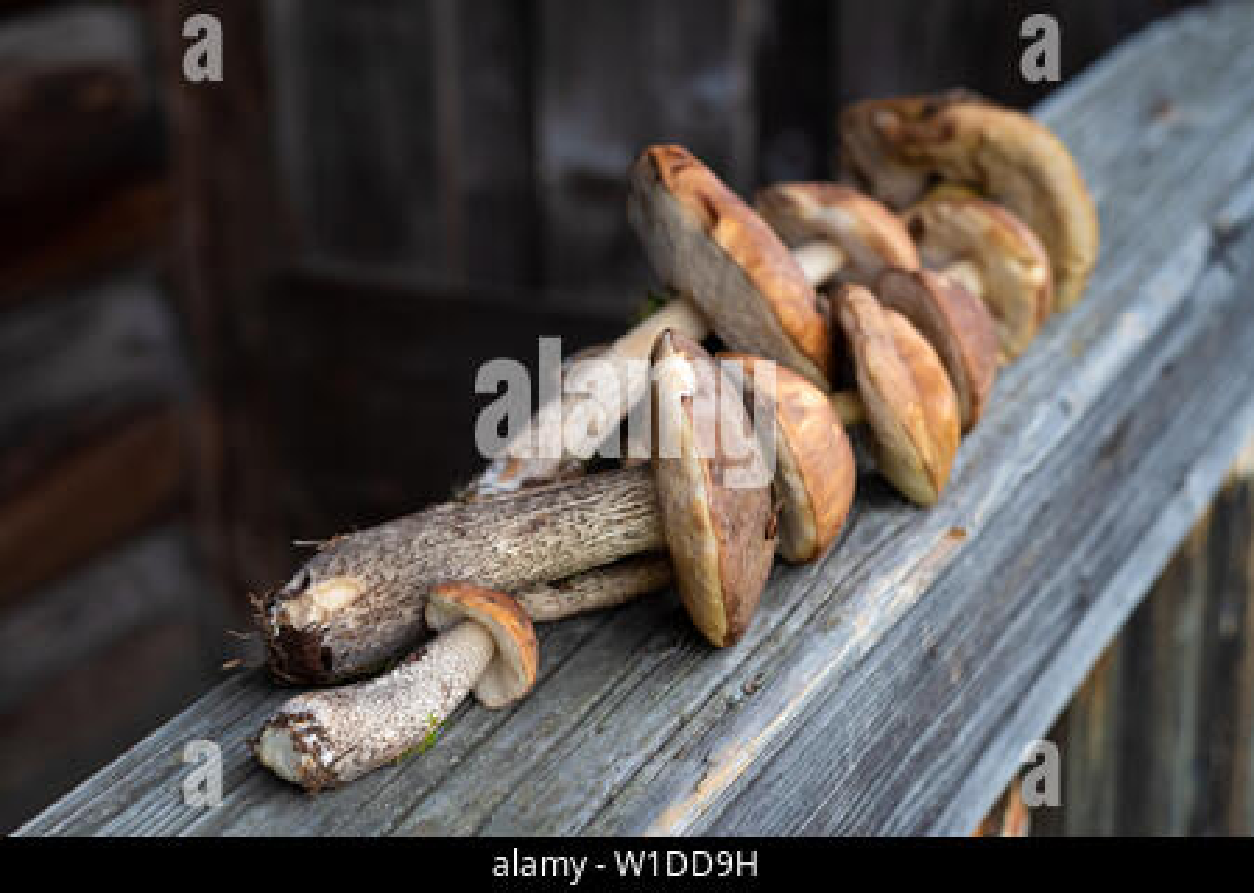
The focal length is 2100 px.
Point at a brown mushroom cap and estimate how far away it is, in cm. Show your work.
Location: (710, 489)
Edges: (680, 336), (735, 640)
Apparent size = sqrt((735 - 680)^2 + (640 - 336)^2) = 309 px
Real size: about 8.0 cm
Distance from the camera = focal length * real size / apparent size = 2100 * 8.0 / 309 = 54.4 cm
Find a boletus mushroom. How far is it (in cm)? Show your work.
Location: (551, 539)
Edges: (266, 634), (763, 467)
Apparent size = sqrt((763 - 266)^2 + (634 - 467)^2) = 524 px
Real size: about 13.8 cm
Distance from the camera = focal length * real size / apparent size = 2100 * 13.8 / 524 = 55.3 cm
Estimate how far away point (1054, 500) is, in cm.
66.8
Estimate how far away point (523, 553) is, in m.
0.57
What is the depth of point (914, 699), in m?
0.59
